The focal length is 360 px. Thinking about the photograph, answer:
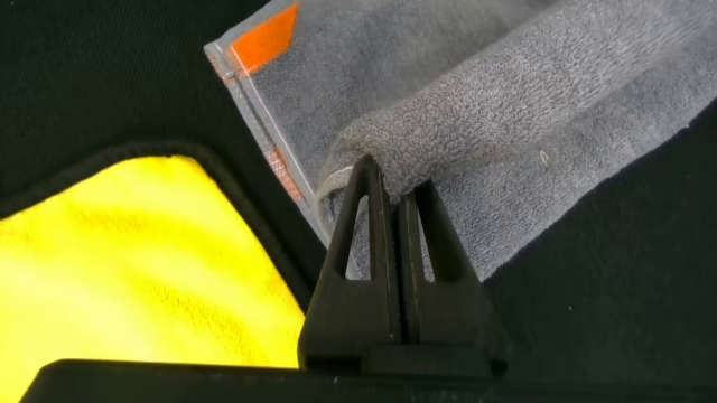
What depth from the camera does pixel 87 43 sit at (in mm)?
188

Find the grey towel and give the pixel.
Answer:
[482,123]

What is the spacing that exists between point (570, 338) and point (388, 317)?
0.173m

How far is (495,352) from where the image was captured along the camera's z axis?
0.245ft

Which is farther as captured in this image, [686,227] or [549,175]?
[686,227]

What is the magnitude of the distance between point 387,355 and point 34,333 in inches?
7.39

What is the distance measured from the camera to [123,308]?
172 mm

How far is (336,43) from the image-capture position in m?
0.198

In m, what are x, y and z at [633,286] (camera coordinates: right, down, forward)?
(0.163, 0.050, 0.207)

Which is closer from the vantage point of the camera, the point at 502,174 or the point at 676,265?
the point at 502,174

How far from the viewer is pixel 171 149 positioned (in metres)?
0.185

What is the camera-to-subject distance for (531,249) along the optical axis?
0.671ft

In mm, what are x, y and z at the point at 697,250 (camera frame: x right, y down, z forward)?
(207, 30, 214)

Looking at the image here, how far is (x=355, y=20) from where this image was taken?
0.198 meters

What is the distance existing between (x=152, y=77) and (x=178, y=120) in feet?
0.087

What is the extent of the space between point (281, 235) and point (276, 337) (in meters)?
0.051

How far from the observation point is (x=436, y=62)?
0.651 ft
